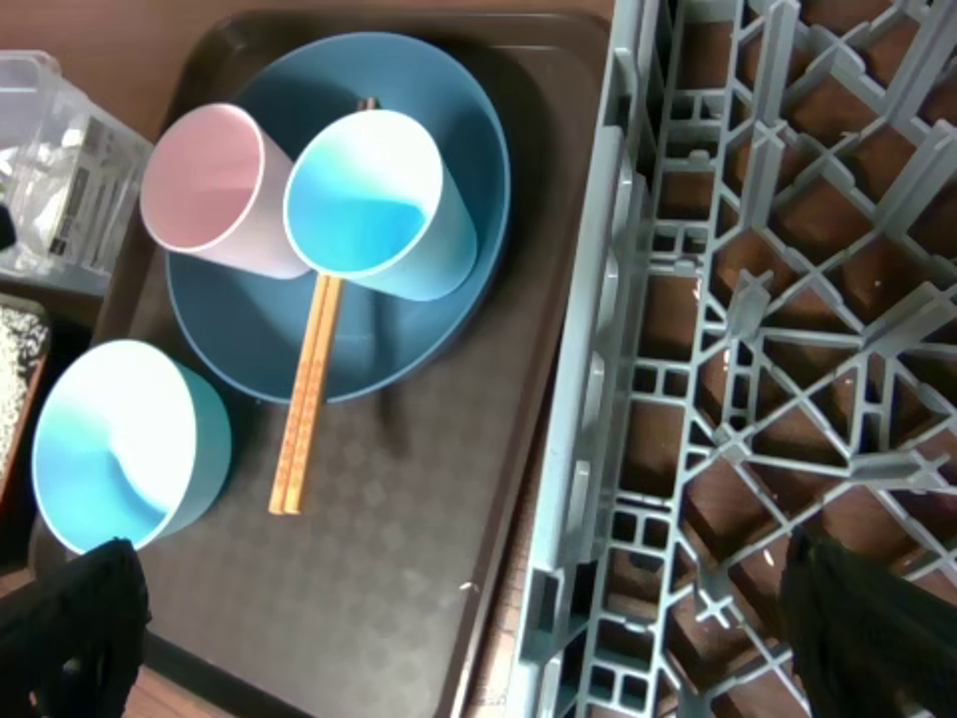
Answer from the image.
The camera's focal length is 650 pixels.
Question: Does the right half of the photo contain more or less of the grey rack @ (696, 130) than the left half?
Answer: more

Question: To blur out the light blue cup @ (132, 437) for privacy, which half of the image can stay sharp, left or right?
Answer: right

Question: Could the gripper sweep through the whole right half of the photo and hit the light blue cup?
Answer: no

